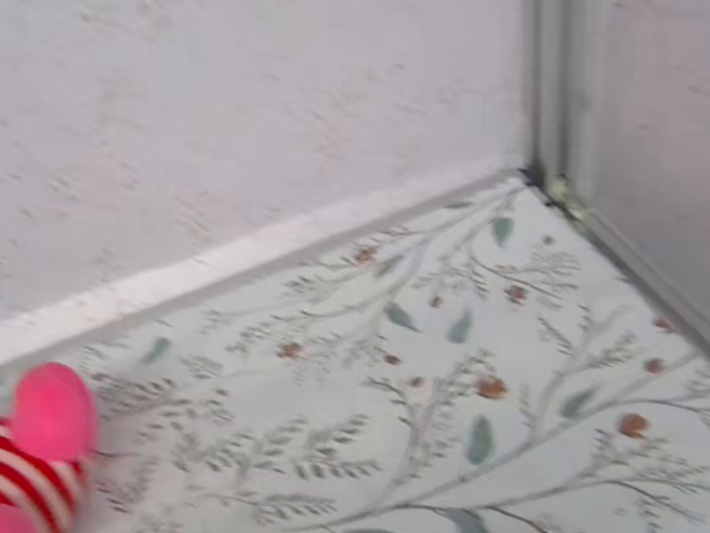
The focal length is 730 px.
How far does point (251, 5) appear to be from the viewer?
0.470m

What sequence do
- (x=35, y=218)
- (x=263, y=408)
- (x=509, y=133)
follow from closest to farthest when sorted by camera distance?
(x=263, y=408) < (x=35, y=218) < (x=509, y=133)

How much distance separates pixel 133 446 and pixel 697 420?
30.1 cm

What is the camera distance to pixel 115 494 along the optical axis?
0.382 m

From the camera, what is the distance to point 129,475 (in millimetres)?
390

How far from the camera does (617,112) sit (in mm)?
512

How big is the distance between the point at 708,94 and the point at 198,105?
11.99 inches

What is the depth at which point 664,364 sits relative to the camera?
38.3cm

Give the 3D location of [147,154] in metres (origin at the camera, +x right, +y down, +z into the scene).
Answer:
(-0.135, -0.065, 0.490)

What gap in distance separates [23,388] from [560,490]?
0.256 meters

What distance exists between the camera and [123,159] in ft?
1.601

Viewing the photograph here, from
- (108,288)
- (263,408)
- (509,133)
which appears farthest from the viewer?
(509,133)

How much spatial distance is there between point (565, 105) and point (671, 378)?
23.1 cm

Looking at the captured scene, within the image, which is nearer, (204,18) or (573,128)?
(204,18)

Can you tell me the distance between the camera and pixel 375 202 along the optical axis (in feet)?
1.826

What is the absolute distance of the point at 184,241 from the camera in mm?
530

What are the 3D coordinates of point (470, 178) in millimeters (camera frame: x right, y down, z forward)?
(88, -59, 570)

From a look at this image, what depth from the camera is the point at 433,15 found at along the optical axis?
51.2 cm

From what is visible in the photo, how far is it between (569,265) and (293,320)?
174mm

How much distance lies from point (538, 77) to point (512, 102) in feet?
0.100

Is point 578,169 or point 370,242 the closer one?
point 370,242

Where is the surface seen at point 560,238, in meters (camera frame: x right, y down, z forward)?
(0.131, -0.014, 0.475)
